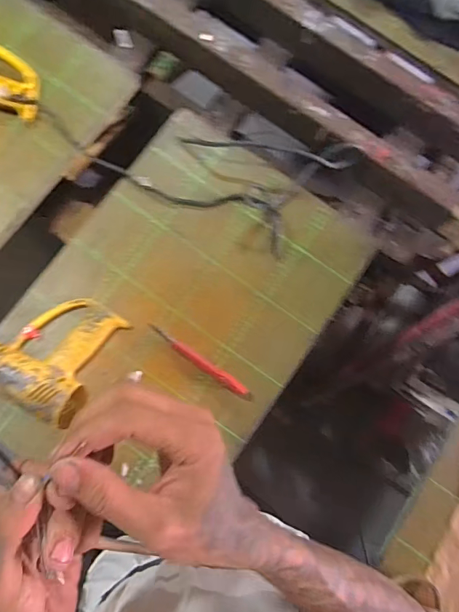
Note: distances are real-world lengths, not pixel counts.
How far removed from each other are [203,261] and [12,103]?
1.286ft

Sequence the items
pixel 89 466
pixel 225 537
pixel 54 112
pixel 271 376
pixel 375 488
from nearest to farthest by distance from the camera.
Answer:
pixel 89 466
pixel 225 537
pixel 271 376
pixel 54 112
pixel 375 488

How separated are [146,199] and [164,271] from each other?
0.415 ft

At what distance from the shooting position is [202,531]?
22.0 cm

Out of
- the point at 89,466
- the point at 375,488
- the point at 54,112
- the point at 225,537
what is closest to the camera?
the point at 89,466

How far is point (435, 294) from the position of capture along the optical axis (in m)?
1.399

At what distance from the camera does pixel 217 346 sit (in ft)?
2.110

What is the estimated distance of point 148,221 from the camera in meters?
0.682

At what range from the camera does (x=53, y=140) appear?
2.289ft

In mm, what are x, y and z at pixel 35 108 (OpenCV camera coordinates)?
(-316, -315, 705)

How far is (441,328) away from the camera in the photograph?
2.804 ft

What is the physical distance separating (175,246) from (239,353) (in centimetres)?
19.6

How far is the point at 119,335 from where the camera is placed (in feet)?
2.048

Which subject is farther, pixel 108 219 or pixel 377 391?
pixel 377 391

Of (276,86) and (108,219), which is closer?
(108,219)

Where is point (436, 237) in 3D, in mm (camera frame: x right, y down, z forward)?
(359, -113, 782)

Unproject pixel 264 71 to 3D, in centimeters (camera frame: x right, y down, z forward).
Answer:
(5.4, -38.0, 75.7)

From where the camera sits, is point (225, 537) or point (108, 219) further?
point (108, 219)

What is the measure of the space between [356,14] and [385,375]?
920mm

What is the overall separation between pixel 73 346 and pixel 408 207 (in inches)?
24.78

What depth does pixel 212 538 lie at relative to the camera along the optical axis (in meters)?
0.226

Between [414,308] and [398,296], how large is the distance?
2.70 inches

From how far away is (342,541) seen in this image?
1.329 m
